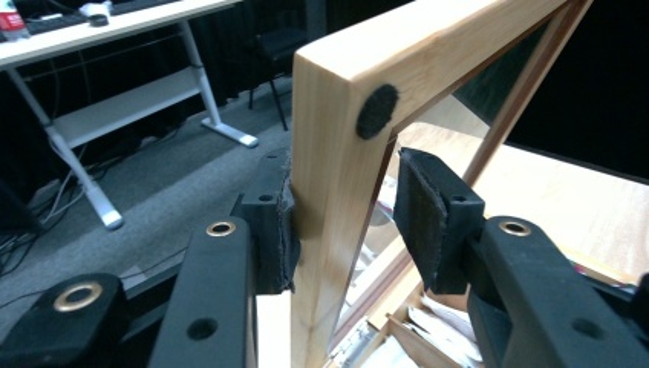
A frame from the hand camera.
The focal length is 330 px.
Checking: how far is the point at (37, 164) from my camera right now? About 1657 mm
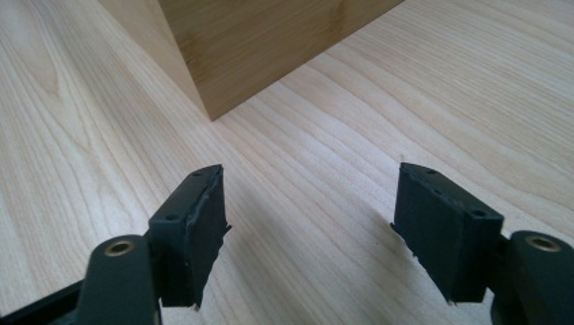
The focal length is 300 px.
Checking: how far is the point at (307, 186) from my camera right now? About 121 mm
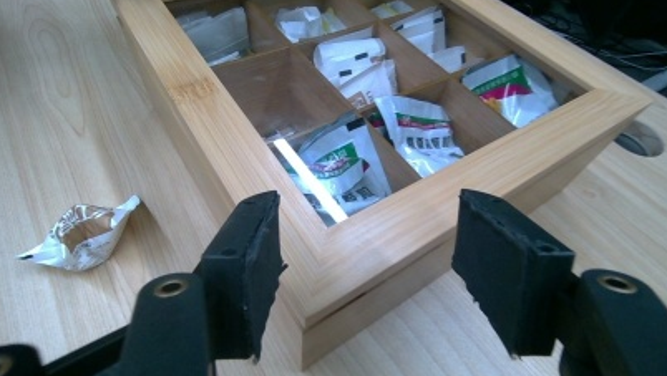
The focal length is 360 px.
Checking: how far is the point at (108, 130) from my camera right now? About 269 mm
